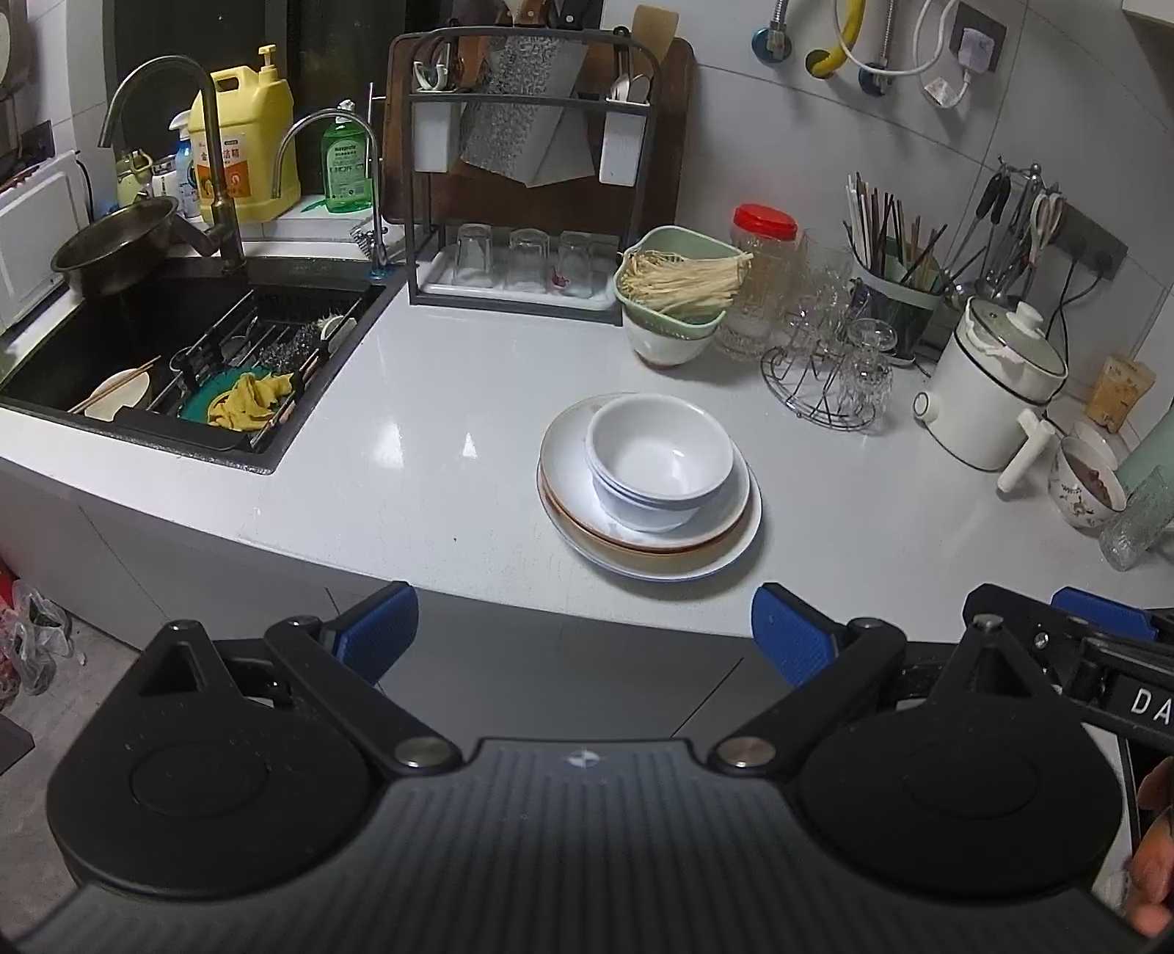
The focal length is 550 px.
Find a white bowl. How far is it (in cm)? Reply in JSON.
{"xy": [658, 448], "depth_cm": 49.2}
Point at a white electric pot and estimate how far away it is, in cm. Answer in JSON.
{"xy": [996, 379], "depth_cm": 52.1}
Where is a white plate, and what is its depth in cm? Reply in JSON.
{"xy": [564, 468], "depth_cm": 46.7}
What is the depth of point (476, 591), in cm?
41.3
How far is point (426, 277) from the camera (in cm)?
70.9
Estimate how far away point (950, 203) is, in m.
0.643
